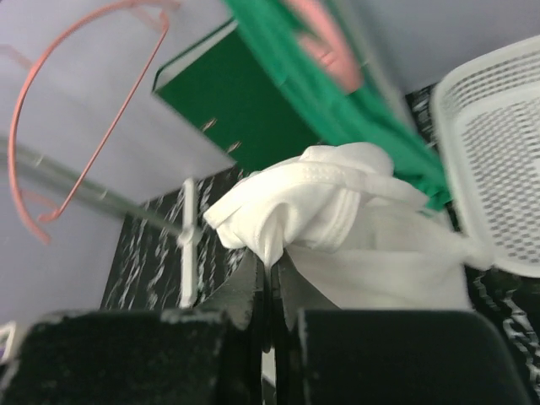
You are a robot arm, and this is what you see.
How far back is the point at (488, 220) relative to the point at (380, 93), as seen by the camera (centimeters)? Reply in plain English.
Depth-wise, the point at (488, 220) exceeds the point at (380, 93) by 8.2 cm.

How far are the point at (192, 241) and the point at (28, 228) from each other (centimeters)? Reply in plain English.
The actual distance between the point at (192, 241) and the point at (28, 228) is close to 45.8 cm.

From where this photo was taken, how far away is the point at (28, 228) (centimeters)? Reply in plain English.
Measured from the camera, the point at (28, 228) is 87.0 cm away.

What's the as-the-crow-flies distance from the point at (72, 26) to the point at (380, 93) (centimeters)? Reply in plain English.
The 3D distance between the point at (72, 26) and the point at (380, 93) comes to 52.4 cm.

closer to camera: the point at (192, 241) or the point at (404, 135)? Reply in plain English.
From the camera's viewpoint, the closer of the point at (192, 241) and the point at (404, 135) is the point at (404, 135).

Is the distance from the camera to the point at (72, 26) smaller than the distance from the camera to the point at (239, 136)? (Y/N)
Y.

